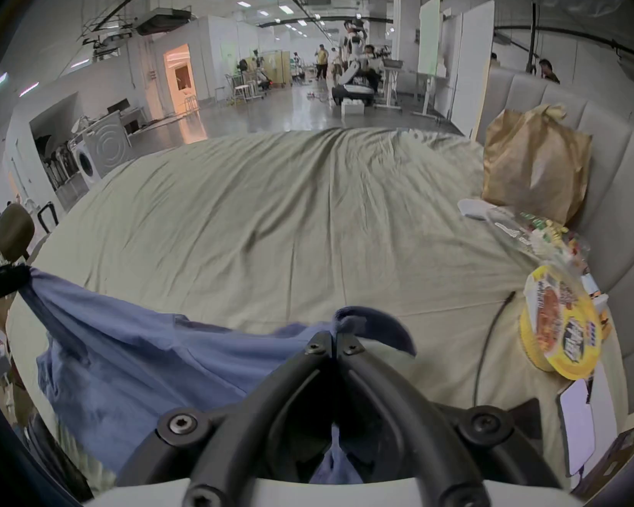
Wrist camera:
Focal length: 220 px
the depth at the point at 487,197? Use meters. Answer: About 0.398 m from the camera.
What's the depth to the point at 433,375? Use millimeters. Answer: It's 204 mm away.
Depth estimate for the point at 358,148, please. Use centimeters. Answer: About 60.3 cm from the camera.
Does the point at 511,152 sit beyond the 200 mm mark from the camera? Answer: Yep
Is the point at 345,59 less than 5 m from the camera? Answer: Yep
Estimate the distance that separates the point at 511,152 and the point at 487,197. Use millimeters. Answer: They're about 127 mm apart.
